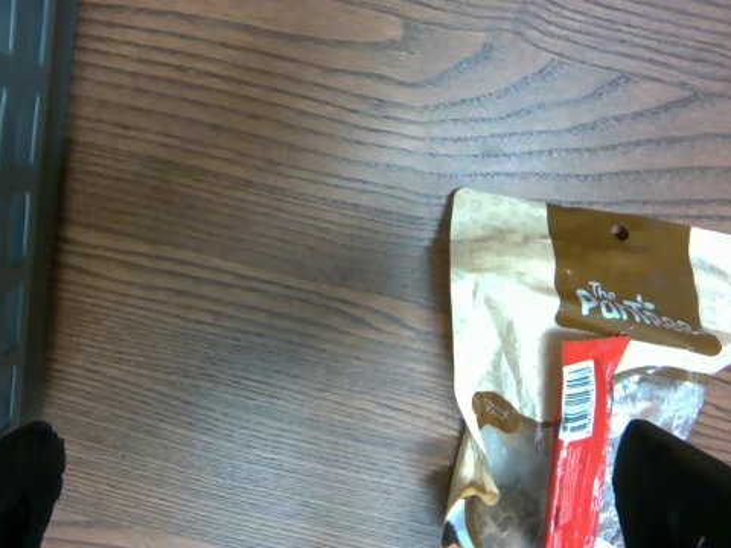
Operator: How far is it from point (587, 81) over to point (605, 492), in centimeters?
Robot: 19.8 centimeters
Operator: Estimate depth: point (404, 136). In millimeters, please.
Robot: 231 millimeters
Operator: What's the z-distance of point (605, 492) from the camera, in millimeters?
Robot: 90 millimeters
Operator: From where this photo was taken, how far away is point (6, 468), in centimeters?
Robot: 7.0 centimeters
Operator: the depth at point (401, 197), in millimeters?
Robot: 237 millimeters
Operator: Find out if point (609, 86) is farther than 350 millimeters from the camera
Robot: no
